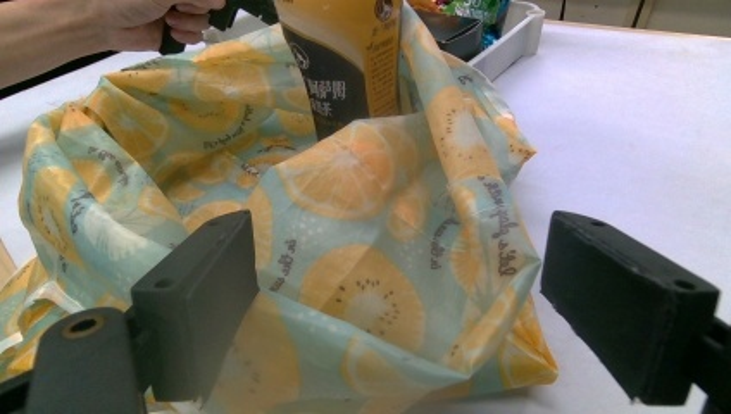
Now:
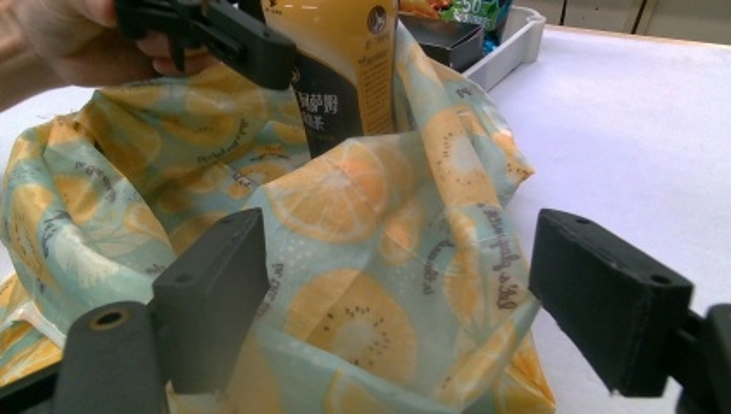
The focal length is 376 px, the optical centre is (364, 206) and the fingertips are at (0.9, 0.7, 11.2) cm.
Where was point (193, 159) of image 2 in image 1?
[200, 144]
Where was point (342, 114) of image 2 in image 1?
[349, 100]
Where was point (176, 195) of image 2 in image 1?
[186, 185]
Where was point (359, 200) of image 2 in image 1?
[367, 179]
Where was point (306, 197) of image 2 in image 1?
[316, 176]
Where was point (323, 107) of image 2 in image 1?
[331, 94]
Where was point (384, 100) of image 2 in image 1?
[390, 87]
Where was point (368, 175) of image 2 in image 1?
[374, 154]
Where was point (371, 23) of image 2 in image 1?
[378, 10]
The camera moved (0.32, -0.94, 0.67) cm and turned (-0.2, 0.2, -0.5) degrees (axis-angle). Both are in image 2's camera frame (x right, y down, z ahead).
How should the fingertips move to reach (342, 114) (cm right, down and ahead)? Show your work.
Match in image 1: (349, 100)
Lens distortion: small
With the camera's turn undone = (349, 100) rotated by (0.2, -0.2, 0.5) degrees = (349, 98)
Parallax in y = 98 - 114 = -16 px
Pixels from centre = 98 - 206 = -108 px
Depth = (focal length * move down - pixels from centre * move ahead) / parallax = (376 * (-0.94) - (-108) * 0.67) / (-16) = (-353.44 - (-72.36)) / (-16) = -281.08 / (-16) = 17.6 cm
Right of the camera = (x - centre x) * depth / focal length = (342 - 364) * 17.6 / 376 = -1.0 cm
Down from the camera = (y - centre y) * depth / focal length = (114 - 206) * 17.6 / 376 = -4.3 cm
Offset = (right, down, depth) - fingertips = (-1.0, -4.3, 17.6) - (0.9, 0.7, 11.2) = (-1.9, -5.0, 6.4) cm
Between the fingers? no
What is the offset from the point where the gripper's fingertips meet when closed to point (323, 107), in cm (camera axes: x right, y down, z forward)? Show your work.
Match in image 1: (331, 94)
Lens distortion: small
With the camera's turn undone = (331, 94) rotated by (0.2, -0.2, 0.5) degrees = (331, 92)
Parallax in y = 92 - 107 = -15 px
Pixels from centre = 92 - 206 = -114 px
Depth = (focal length * move down - pixels from centre * move ahead) / parallax = (376 * (-0.94) - (-114) * 0.67) / (-15) = (-353.44 - (-76.38)) / (-15) = -277.06 / (-15) = 18.5 cm
Right of the camera = (x - centre x) * depth / focal length = (323 - 364) * 18.5 / 376 = -2.0 cm
Down from the camera = (y - centre y) * depth / focal length = (107 - 206) * 18.5 / 376 = -4.9 cm
Offset = (right, down, depth) - fingertips = (-2.0, -4.9, 18.5) - (0.9, 0.7, 11.2) = (-2.9, -5.6, 7.3) cm
Between the fingers? no
